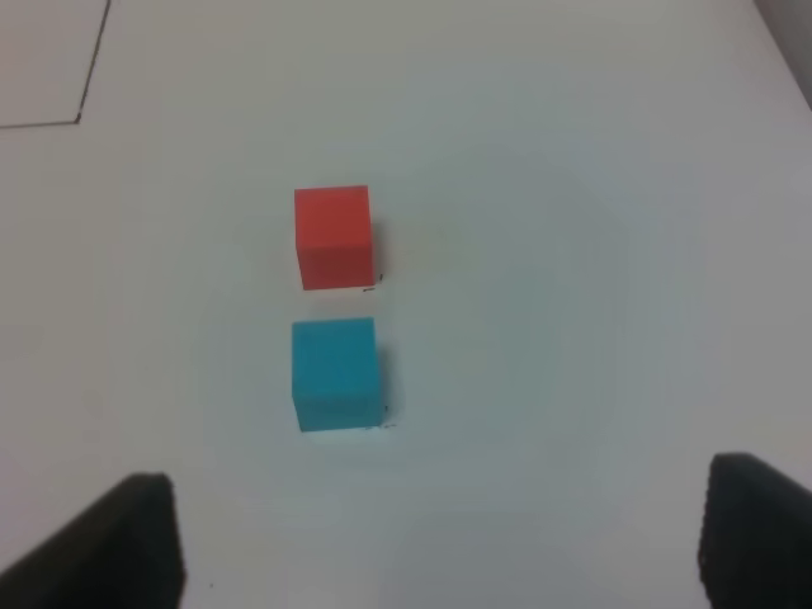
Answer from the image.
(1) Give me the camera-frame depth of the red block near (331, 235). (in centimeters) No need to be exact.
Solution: 40 centimeters
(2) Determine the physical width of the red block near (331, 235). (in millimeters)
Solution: 40 millimeters
